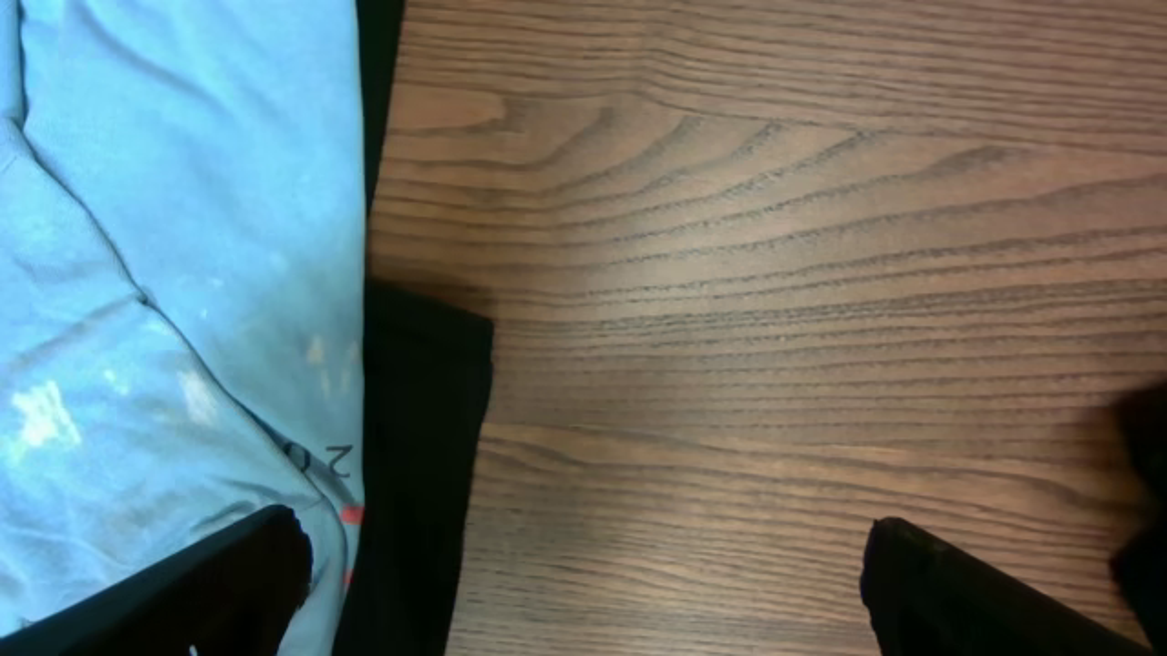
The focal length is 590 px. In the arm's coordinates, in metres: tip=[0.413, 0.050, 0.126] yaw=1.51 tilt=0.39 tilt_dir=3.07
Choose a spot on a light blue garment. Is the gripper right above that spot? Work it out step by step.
Light blue garment: at (185, 188)
Going straight down, the gripper lands at: (580, 393)
Error right in the image ~ -0.139 m
Error up in the image ~ 0.073 m
Image right, in the arm's axes = (cos(yaw), sin(yaw)) = (cos(1.51), sin(1.51)) = (0.061, 0.998)
Image up, in the arm's axes = (-sin(yaw), cos(yaw)) = (-0.998, 0.061)
Move = error right * image right + error up * image up = -0.139 * (0.061, 0.998) + 0.073 * (-0.998, 0.061) = (-0.081, -0.134) m
Target = tip + move = (0.413, 0.050) + (-0.081, -0.134) = (0.332, -0.084) m
Length of the move = sqrt((-0.081)**2 + (-0.134)**2) = 0.157 m
Lined up (within 0.02 m)? 0.157 >= 0.02, so no
